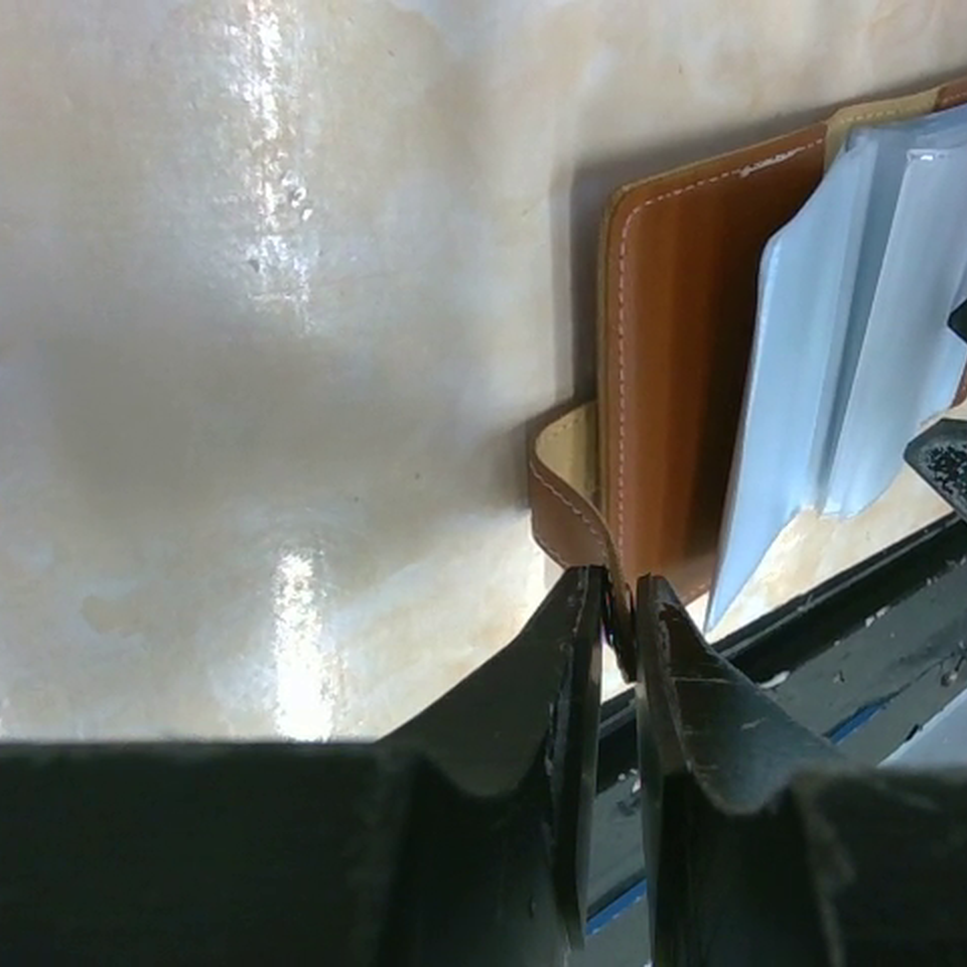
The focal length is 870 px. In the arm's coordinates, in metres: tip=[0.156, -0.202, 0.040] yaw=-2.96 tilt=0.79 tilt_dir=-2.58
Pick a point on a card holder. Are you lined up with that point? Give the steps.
Card holder: at (631, 458)
Spot straight below the gripper: (513, 525)
Error right in the picture: about 0.025 m
Error up in the picture: about 0.008 m
Picture right, in the arm's axes = (cos(yaw), sin(yaw)) = (cos(-2.96), sin(-2.96)) = (-0.984, -0.181)
Picture up, in the arm's axes = (-sin(yaw), cos(yaw)) = (0.181, -0.984)
Move = error right * picture right + error up * picture up = 0.025 * (-0.984, -0.181) + 0.008 * (0.181, -0.984) = (-0.023, -0.012) m
Goal = tip + move = (0.156, -0.202) + (-0.023, -0.012) = (0.133, -0.214) m
Length of the move = sqrt((-0.023)^2 + (-0.012)^2) = 0.026 m
Lined up (within 0.02 m)? 0.026 >= 0.02, so no
